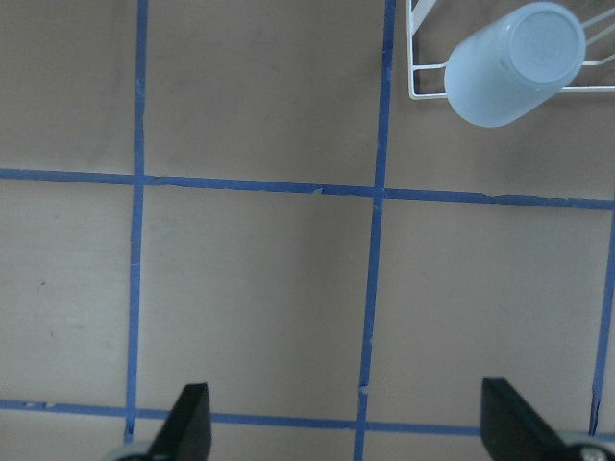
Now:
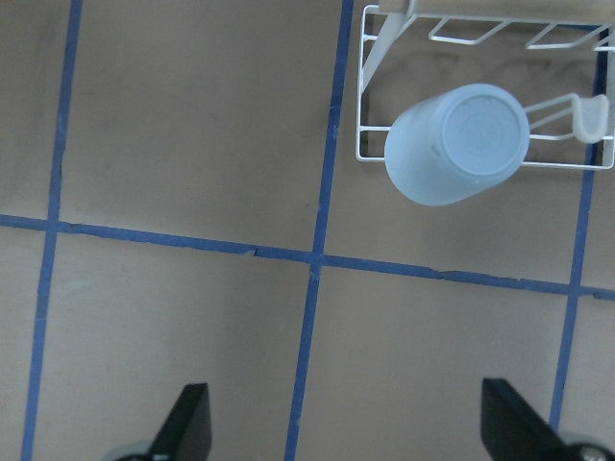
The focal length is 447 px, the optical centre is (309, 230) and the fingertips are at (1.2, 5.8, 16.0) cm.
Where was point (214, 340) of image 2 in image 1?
[291, 272]
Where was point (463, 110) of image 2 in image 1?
[526, 26]
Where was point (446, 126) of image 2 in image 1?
[512, 41]
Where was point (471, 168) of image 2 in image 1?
[535, 77]
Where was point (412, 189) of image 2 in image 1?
[474, 110]
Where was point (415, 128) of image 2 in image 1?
[480, 48]
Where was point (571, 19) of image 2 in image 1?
out of view
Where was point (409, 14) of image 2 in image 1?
out of view
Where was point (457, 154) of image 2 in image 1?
[522, 65]
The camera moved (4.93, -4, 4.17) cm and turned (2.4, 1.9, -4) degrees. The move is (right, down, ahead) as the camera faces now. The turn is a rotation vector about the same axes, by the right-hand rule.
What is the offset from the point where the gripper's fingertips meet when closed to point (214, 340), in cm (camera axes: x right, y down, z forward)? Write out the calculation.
Same point in image 1: (291, 272)
Lens distortion: small
With the camera's turn undone = (291, 272) rotated by (-2.4, -1.9, 4) degrees = (272, 289)
Shift in x = 272 - 214 = 58 px
Pixels from centre = 272 - 309 = -37 px
Depth = (focal length * move right - pixels from centre * move ahead) / shift = (447 * 4.93 - (-37) * 4.17) / 58 = (2203.71 - (-154.29)) / 58 = 2358 / 58 = 40.7 cm
Right of the camera = (x - centre x) * depth / focal length = (214 - 309) * 40.7 / 447 = -8.6 cm
Down from the camera = (y - centre y) * depth / focal length = (340 - 230) * 40.7 / 447 = 10.0 cm
Offset = (right, down, depth) - fingertips = (-8.6, 10.0, 40.7) - (1.2, 5.8, 16.0) = (-9.8, 4.2, 24.7) cm
Would the fingertips close on that exact spot? no
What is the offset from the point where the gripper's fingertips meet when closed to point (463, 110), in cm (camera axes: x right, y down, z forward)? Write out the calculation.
Same point in image 1: (526, 26)
Lens distortion: small
With the camera's turn undone = (526, 26) rotated by (-2.4, -1.9, 4) degrees = (517, 66)
Shift in x = 517 - 463 = 54 px
Pixels from centre = 517 - 309 = 208 px
Depth = (focal length * move right - pixels from centre * move ahead) / shift = (447 * 4.93 - 208 * 4.17) / 54 = (2203.71 - 867.36) / 54 = 1336.35 / 54 = 24.7 cm
Right of the camera = (x - centre x) * depth / focal length = (463 - 309) * 24.7 / 447 = 8.5 cm
Down from the camera = (y - centre y) * depth / focal length = (110 - 230) * 24.7 / 447 = -6.6 cm
Offset = (right, down, depth) - fingertips = (8.5, -6.6, 24.7) - (1.2, 5.8, 16.0) = (7.3, -12.4, 8.7) cm
Would the fingertips close on that exact spot? no
